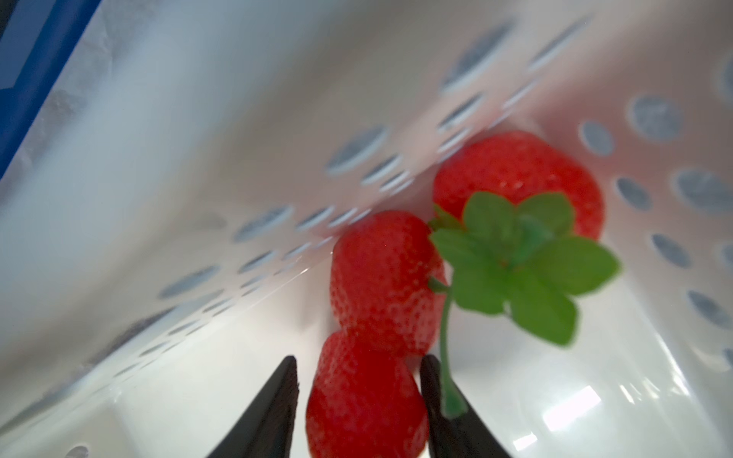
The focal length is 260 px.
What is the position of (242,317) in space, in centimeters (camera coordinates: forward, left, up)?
(11.8, 5.4, -4.0)

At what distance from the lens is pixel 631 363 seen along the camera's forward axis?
82 millimetres

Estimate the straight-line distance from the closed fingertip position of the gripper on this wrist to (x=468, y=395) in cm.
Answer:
4.1

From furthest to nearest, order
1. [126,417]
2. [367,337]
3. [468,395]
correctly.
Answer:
1. [126,417]
2. [468,395]
3. [367,337]

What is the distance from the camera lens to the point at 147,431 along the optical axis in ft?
0.46

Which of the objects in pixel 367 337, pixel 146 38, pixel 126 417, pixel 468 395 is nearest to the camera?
pixel 367 337

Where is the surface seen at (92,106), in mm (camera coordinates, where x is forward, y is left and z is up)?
(131, 137, 56)

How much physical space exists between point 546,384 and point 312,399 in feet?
0.26

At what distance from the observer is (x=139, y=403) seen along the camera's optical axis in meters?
0.14

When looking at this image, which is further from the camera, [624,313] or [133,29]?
[133,29]

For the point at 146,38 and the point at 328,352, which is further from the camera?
the point at 146,38

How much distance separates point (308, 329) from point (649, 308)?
0.382 ft

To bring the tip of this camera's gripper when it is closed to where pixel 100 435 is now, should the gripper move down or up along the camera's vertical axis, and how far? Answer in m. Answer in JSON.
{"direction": "down", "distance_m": 0.051}

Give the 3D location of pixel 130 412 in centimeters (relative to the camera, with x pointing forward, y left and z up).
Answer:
(14.0, 12.5, -9.6)

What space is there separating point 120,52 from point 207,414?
17.1 cm

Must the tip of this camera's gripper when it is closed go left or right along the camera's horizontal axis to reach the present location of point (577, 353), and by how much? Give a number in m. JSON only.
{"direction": "right", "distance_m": 0.072}

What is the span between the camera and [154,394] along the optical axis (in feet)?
0.45

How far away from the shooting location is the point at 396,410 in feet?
0.23

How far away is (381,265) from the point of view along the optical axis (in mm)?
71

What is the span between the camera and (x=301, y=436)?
11.6 centimetres

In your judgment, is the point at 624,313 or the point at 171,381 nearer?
the point at 624,313

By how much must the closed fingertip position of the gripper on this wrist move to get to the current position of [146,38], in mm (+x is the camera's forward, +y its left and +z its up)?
(24, 100, 131)

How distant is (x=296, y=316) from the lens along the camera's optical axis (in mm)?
111

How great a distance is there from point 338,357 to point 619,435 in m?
0.10

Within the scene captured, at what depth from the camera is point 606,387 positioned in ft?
0.28

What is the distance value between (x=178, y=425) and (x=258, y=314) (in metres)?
0.08

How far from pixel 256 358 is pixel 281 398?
50 millimetres
